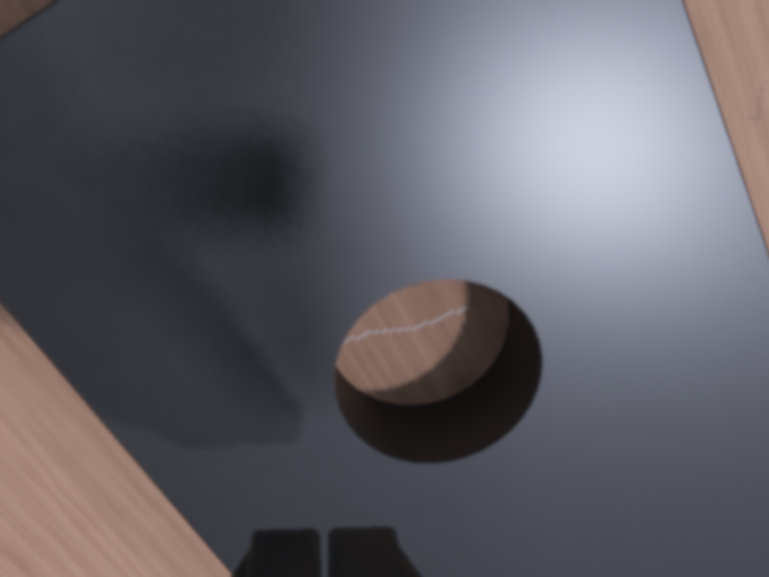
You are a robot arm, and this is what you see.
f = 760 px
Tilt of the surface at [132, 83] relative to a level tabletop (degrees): 0 deg
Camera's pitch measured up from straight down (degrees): 24 deg
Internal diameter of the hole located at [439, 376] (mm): 35 mm
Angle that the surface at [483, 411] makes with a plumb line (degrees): 0 deg
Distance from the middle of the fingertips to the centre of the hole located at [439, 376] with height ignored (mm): 24 mm
